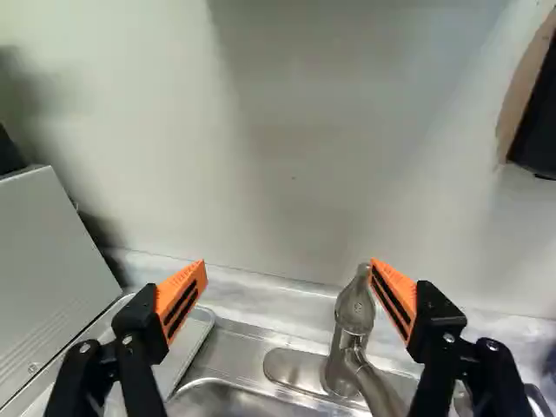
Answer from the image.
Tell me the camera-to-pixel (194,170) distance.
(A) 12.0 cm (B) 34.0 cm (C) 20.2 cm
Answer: B
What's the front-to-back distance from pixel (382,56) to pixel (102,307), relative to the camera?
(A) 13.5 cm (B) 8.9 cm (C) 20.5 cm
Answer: C
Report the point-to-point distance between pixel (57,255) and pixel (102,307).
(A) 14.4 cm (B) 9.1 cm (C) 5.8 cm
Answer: A
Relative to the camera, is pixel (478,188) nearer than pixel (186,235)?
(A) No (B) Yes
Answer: B
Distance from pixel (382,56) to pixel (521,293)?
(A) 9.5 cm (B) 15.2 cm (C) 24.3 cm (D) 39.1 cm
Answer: D
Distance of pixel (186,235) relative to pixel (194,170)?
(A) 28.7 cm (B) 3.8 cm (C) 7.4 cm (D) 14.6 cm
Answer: D
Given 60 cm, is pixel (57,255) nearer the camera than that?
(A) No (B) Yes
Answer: B
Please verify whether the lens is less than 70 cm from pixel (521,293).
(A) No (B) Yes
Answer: B
